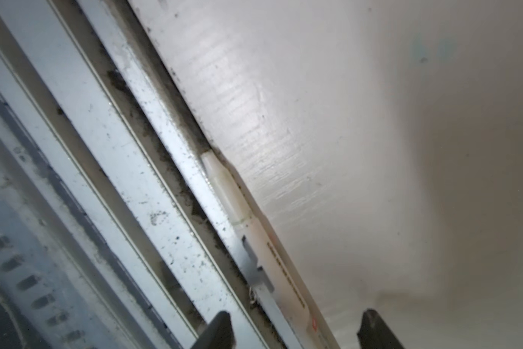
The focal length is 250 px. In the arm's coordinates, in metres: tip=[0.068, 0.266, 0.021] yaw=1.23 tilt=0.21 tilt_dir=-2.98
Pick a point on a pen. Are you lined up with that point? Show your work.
Pen: at (278, 270)
Spot straight below the gripper: (296, 303)
Offset right in the picture ≈ -0.006 m
Offset up in the picture ≈ 0.015 m
Picture right, in the arm's axes = (cos(yaw), sin(yaw)) = (cos(1.23), sin(1.23)) = (0.334, 0.942)
Picture up, in the arm's axes = (-sin(yaw), cos(yaw)) = (-0.942, 0.334)
Move = offset right × picture right + offset up × picture up = -0.006 × (0.334, 0.942) + 0.015 × (-0.942, 0.334) = (-0.016, -0.001) m
New position = tip + move = (0.068, 0.266) + (-0.016, -0.001) = (0.052, 0.265) m
Distance to move = √((-0.016)² + (-0.001)²) = 0.016 m
Lined up (within 0.02 m)? 0.016 < 0.02, so yes
